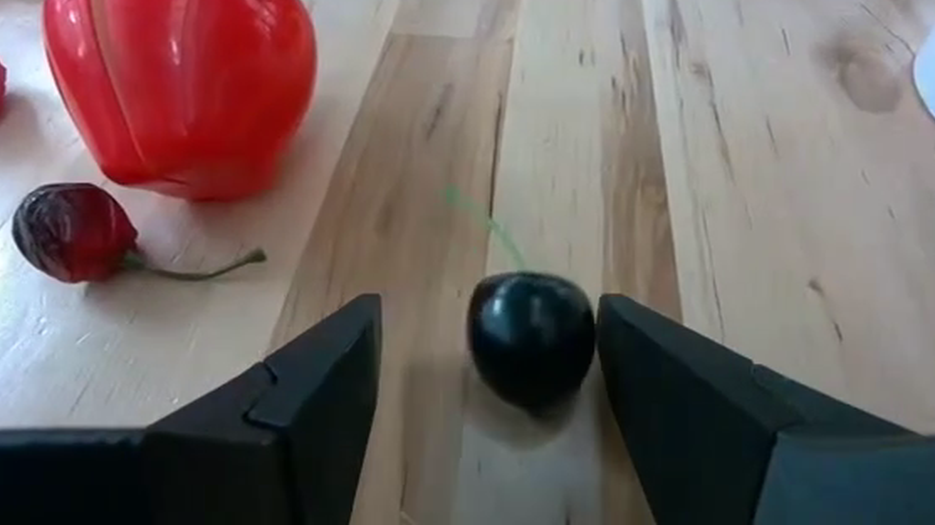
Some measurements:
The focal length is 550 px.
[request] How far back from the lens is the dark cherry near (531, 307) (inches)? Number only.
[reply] 3.9
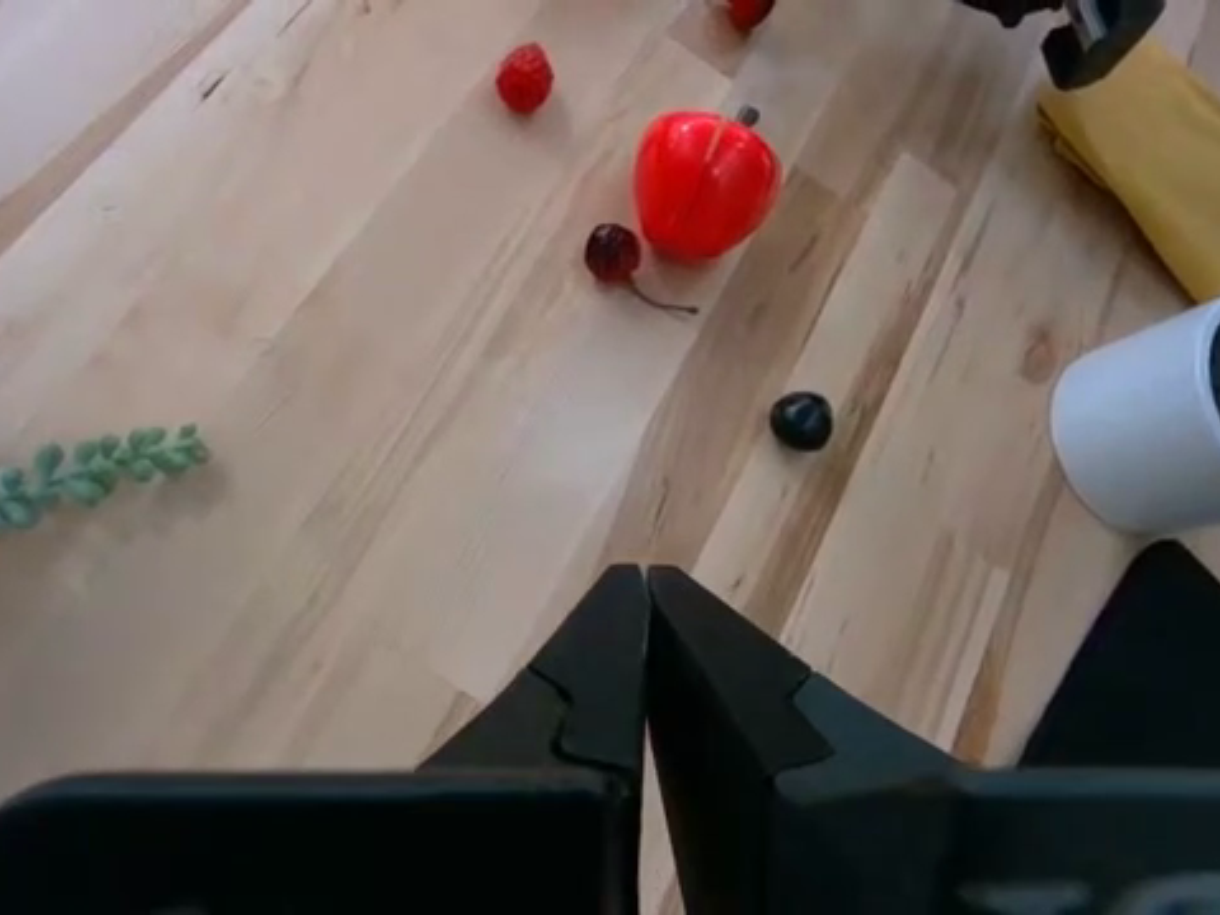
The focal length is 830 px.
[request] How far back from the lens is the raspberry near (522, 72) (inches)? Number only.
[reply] 13.0
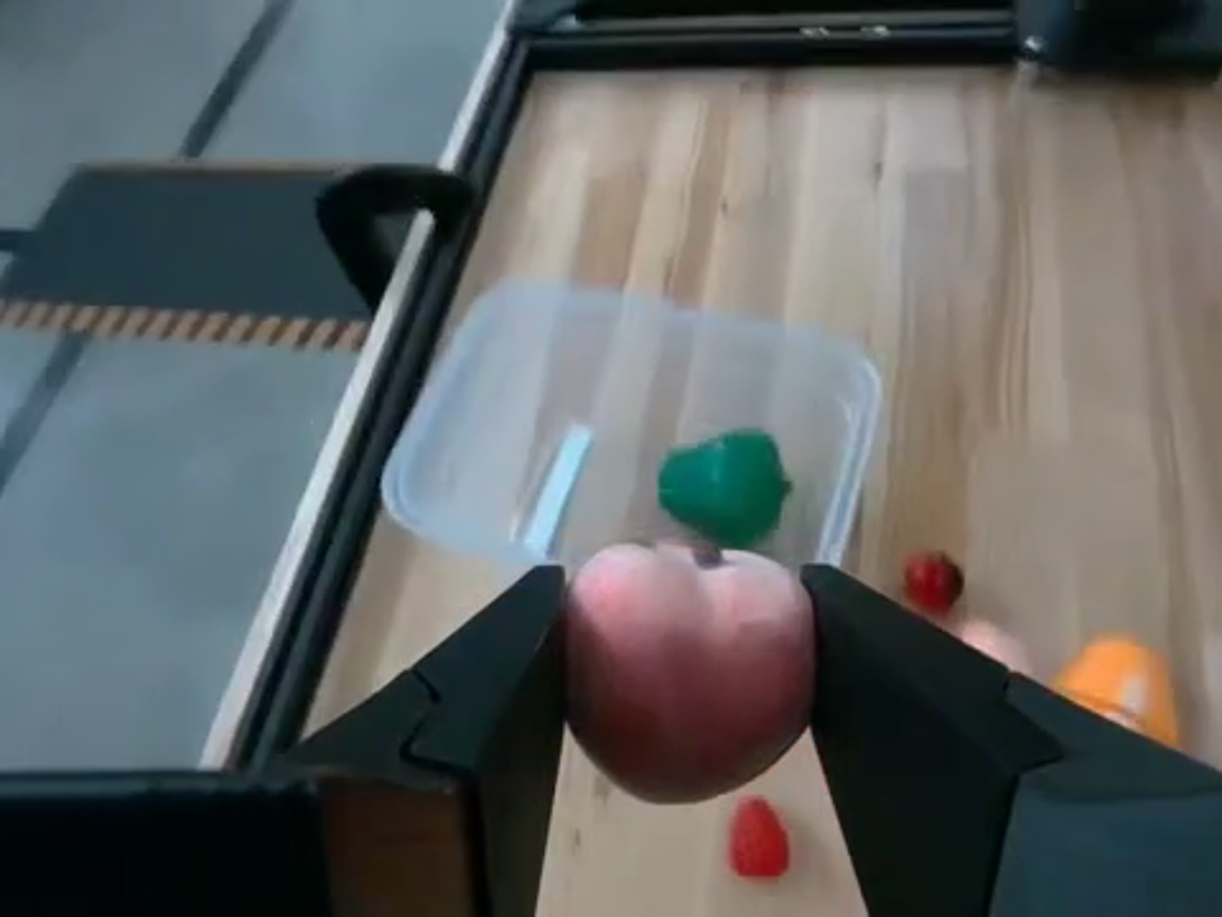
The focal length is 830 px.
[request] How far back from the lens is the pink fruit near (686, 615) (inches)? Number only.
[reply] 3.6
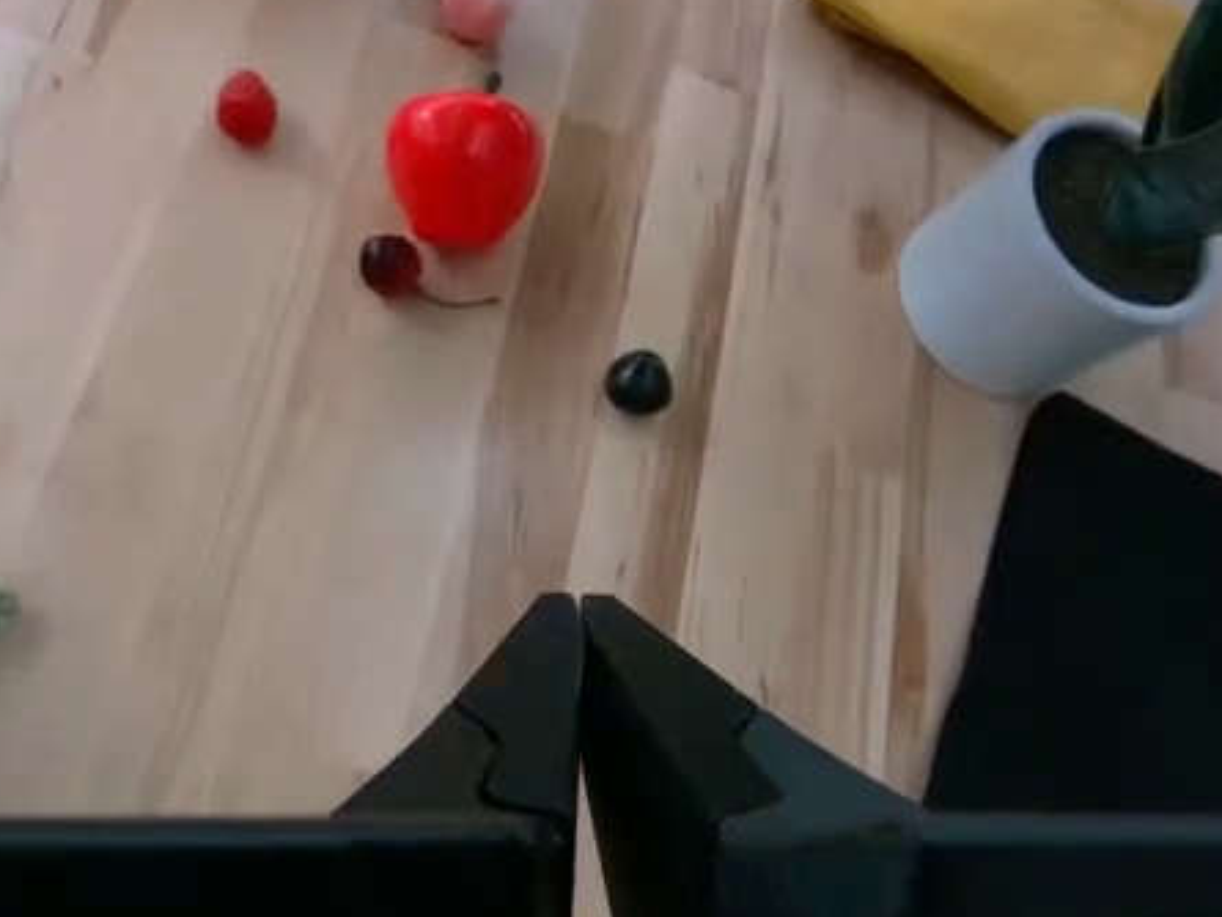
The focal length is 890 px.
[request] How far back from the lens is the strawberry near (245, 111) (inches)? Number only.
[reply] 13.0
